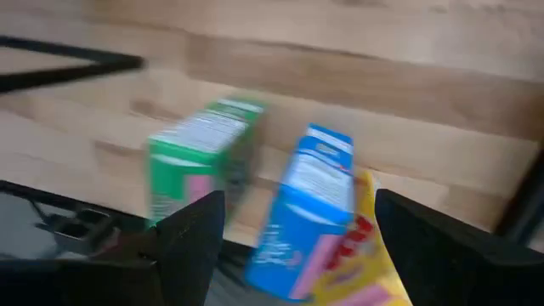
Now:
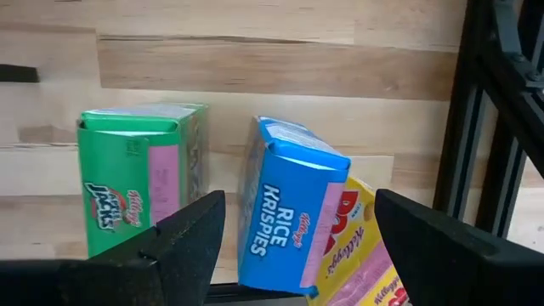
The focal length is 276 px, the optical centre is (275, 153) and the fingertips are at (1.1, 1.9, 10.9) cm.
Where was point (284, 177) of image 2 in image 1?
[286, 221]
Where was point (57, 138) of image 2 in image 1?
[154, 112]
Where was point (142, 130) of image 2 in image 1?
[188, 158]
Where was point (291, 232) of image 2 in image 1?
[286, 259]
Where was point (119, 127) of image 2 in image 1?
[174, 153]
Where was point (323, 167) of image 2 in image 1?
[322, 219]
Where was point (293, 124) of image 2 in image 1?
[338, 141]
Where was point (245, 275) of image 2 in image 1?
[248, 274]
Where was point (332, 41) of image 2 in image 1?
[406, 59]
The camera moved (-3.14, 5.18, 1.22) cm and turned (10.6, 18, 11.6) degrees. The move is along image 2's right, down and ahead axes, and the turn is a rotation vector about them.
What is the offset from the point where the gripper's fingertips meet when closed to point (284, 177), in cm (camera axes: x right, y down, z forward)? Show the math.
Match in image 1: (286, 221)
Lens distortion: small
Without the rotation = (286, 221) rotated by (-10.6, -18, -11.6) degrees = (216, 287)
Disparity in y = 287 - 177 = 110 px
Pixels from centre = 287 - 153 = 134 px
Depth = (focal length * move down - pixels from centre * move ahead) / disparity = (276 * 5.18 - 134 * 1.22) / 110 = (1429.68 - 163.48) / 110 = 1266.2 / 110 = 11.5 cm
Right of the camera = (x - centre x) * depth / focal length = (284 - 275) * 11.5 / 276 = 0.4 cm
Down from the camera = (y - centre y) * depth / focal length = (177 - 153) * 11.5 / 276 = 1.0 cm
From the fingertips = (right, down, depth) - fingertips = (0.4, 1.0, 11.5) - (1.1, 1.9, 10.9) = (-0.7, -0.9, 0.6) cm
If I closed now, would that point be between the fingertips? maybe
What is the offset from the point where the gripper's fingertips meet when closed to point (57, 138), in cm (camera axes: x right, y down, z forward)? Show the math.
Match in image 1: (154, 112)
Lens distortion: small
Without the rotation = (154, 112) rotated by (-10.6, -18, -11.6) degrees = (28, 201)
Disparity in y = 201 - 138 = 63 px
Pixels from centre = 201 - 153 = 48 px
Depth = (focal length * move down - pixels from centre * move ahead) / disparity = (276 * 5.18 - 48 * 1.22) / 63 = (1429.68 - 58.56) / 63 = 1371.12 / 63 = 21.8 cm
Right of the camera ≈ -17.5 cm
Down from the camera ≈ -1.2 cm
From the fingertips = (right, down, depth) - fingertips = (-17.5, -1.2, 21.8) - (1.1, 1.9, 10.9) = (-18.6, -3.1, 10.9) cm
If I closed now, would that point be between the fingertips? no
